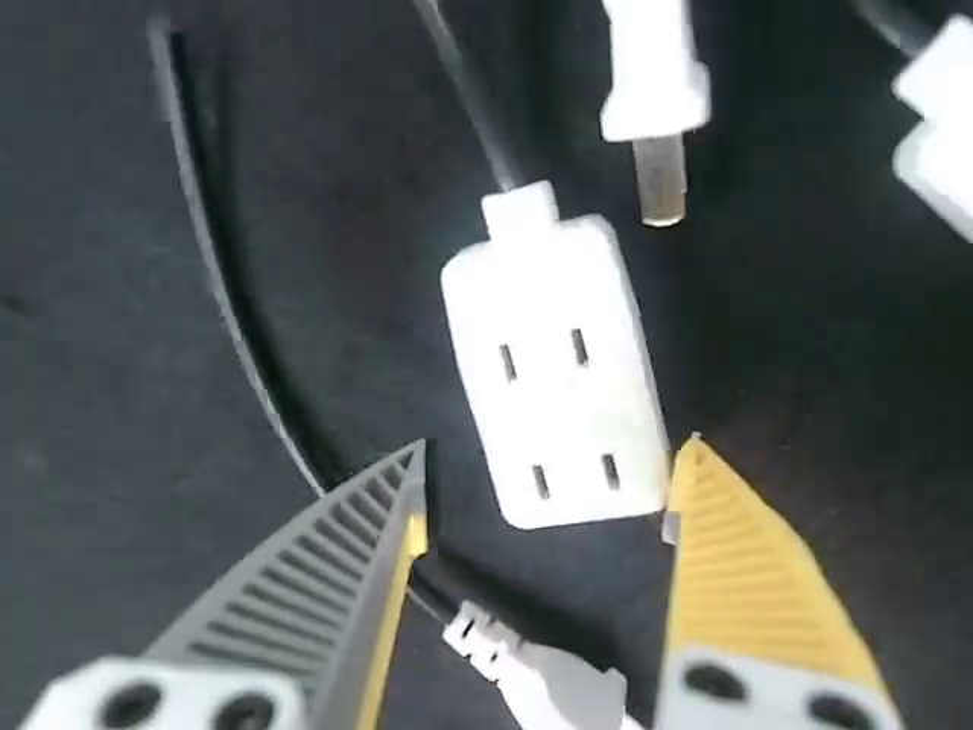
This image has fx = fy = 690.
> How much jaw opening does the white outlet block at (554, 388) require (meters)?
0.030 m
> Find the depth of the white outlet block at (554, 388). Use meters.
0.112 m
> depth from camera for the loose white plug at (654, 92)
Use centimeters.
9.5 cm
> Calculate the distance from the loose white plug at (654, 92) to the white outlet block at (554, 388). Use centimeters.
4.6 cm
